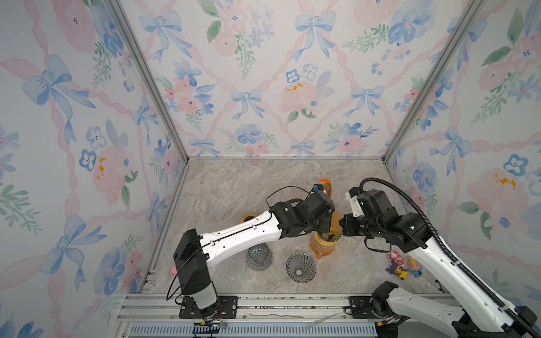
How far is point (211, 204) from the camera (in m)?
1.046
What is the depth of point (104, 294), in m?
0.675
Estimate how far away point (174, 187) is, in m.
1.169
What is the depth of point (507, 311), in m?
0.384
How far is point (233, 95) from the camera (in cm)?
99.4
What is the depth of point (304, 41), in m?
0.829
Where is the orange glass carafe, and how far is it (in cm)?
(321, 247), 83.4 cm
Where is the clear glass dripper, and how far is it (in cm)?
(302, 268), 82.3 cm
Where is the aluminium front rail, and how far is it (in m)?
(250, 316), 0.743 m
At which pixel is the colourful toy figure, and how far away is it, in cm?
(396, 268), 82.3 cm
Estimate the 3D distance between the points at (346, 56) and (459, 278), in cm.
84.2
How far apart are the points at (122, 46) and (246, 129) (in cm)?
58.6
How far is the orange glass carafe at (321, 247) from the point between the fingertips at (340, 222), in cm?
16.4
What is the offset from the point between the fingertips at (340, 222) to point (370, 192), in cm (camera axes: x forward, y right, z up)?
-17.2, 2.6, 11.4
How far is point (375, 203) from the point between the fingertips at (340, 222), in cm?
22.9
